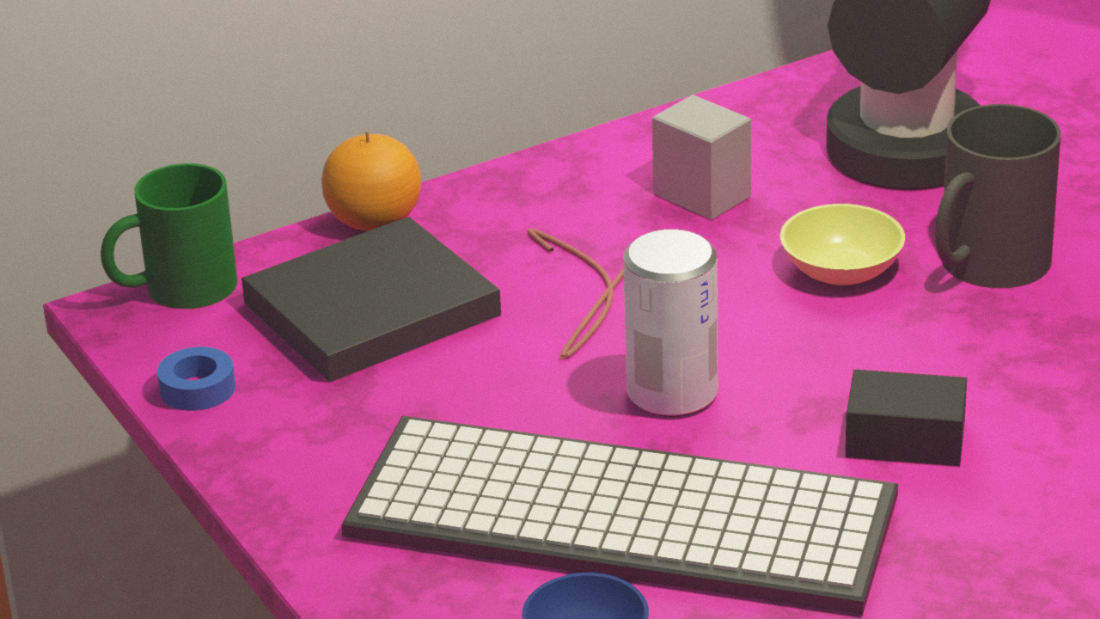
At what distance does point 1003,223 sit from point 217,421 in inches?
23.79

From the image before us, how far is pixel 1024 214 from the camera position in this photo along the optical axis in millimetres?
2086

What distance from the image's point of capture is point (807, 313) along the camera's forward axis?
2102 mm

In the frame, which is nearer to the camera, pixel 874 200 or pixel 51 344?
pixel 874 200

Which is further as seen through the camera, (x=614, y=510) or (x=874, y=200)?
(x=874, y=200)

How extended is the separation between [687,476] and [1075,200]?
495 millimetres

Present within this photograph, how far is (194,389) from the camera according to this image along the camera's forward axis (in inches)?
79.28

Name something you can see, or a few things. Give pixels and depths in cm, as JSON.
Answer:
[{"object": "mug", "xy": [180, 237], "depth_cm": 210.3}]

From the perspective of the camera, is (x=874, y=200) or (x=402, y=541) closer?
(x=402, y=541)

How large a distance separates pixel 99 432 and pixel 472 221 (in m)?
0.468

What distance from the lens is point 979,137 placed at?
213.9 cm

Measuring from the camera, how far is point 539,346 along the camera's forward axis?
6.814 ft

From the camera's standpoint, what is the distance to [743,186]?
2.233 m

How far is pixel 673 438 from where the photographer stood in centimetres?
197.4

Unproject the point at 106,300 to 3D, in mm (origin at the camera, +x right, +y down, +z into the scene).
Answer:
(-343, -7, 2153)

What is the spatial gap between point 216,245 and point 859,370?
0.507m

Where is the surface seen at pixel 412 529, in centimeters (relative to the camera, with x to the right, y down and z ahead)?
(-9.3, 14.8, 187.3)

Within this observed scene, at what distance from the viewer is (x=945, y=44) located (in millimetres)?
2165
